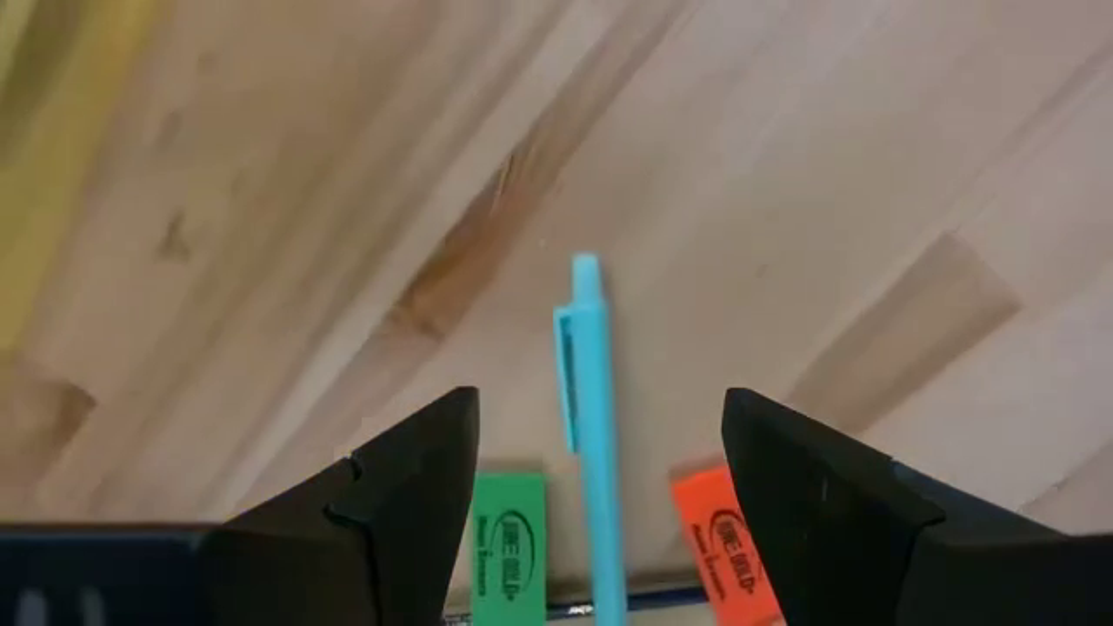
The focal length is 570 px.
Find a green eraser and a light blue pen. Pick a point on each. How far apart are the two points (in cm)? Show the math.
Green eraser: at (508, 503), depth ~ 15.8 cm
Light blue pen: at (581, 324), depth ~ 14.5 cm
Gap in the image plane ~ 5.4 cm
Depth gap = 15.8 - 14.5 = 1.3 cm
Distance = sqrt(gap in the image plane**2 + depth gap**2) = sqrt(5.4**2 + 1.3**2) = 5.6 cm
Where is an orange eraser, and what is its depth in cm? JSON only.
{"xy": [717, 531], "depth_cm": 16.1}
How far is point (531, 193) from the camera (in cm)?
14.1
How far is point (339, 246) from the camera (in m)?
0.14
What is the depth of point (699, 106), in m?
0.14
